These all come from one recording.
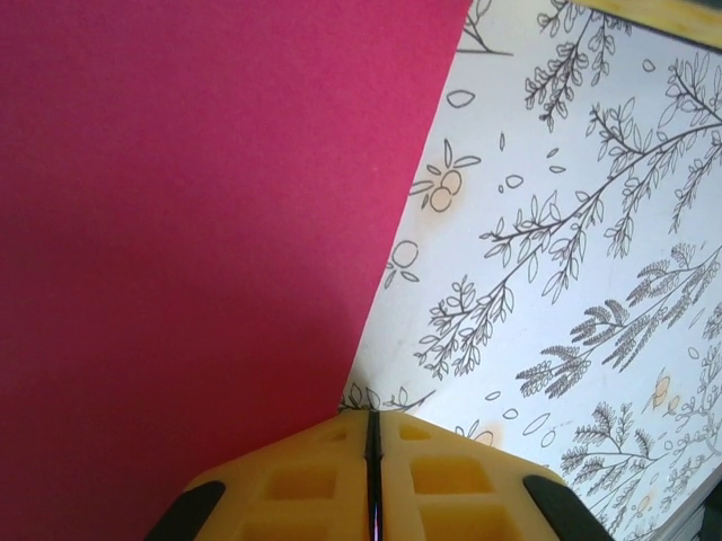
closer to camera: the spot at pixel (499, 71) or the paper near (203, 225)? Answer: The paper near (203, 225)
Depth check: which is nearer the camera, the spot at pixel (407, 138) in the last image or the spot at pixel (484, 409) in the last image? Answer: The spot at pixel (407, 138) in the last image
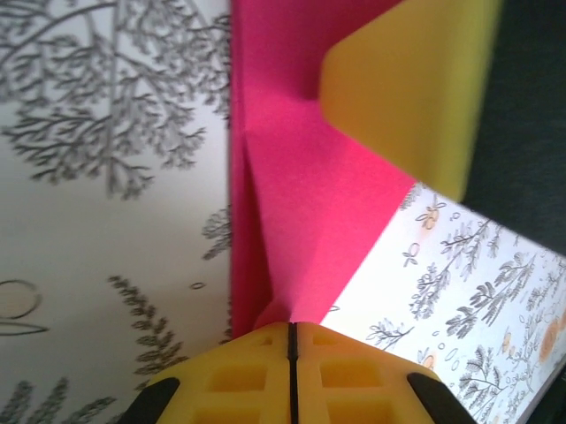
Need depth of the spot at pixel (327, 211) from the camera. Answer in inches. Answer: 3.8 inches
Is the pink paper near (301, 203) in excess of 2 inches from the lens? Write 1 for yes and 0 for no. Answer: 1
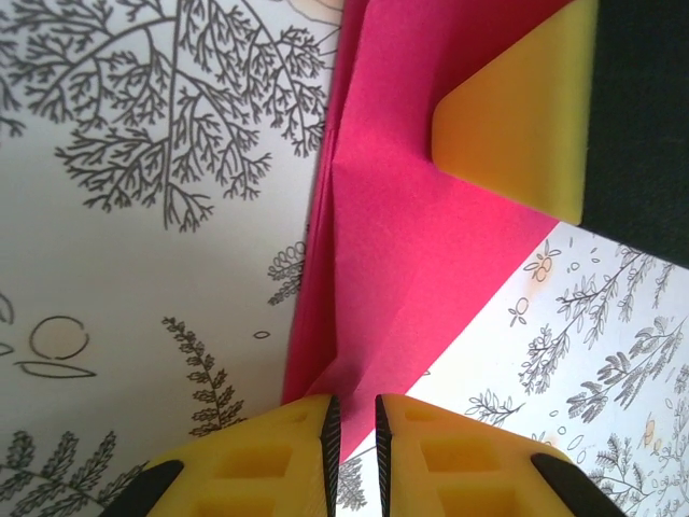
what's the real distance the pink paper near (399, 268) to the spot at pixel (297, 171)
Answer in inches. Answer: 1.3 inches
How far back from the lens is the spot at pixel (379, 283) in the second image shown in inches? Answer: 4.8 inches
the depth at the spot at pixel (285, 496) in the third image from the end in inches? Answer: 2.7 inches
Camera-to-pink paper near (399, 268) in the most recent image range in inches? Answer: 3.9 inches
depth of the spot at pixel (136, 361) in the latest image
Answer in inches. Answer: 2.8 inches
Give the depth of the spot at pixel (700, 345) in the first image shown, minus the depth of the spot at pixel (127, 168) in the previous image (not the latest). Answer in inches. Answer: 4.5 inches
